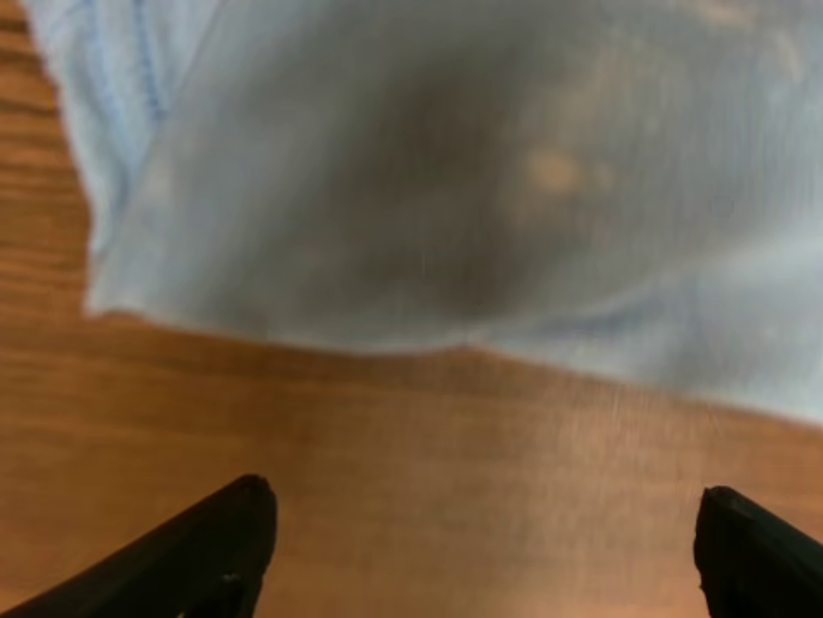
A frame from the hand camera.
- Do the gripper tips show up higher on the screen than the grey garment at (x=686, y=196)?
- no
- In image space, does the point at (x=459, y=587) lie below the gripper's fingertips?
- yes
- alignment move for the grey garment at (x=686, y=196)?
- 3.9 centimetres right / 4.5 centimetres up
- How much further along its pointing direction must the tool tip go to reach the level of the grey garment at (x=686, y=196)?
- approximately 3.5 centimetres
